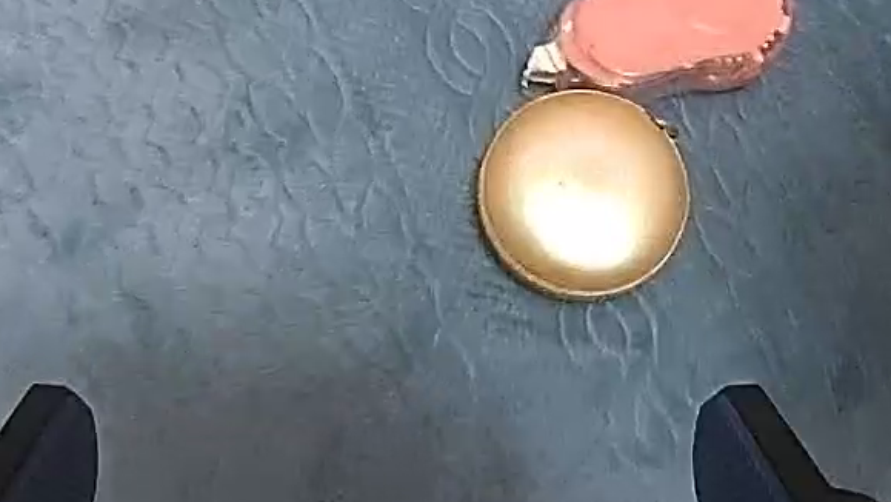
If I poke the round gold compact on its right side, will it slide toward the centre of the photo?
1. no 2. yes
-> 2
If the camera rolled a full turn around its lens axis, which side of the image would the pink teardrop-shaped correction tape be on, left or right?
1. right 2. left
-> 1
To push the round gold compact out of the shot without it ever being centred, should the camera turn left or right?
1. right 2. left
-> 2
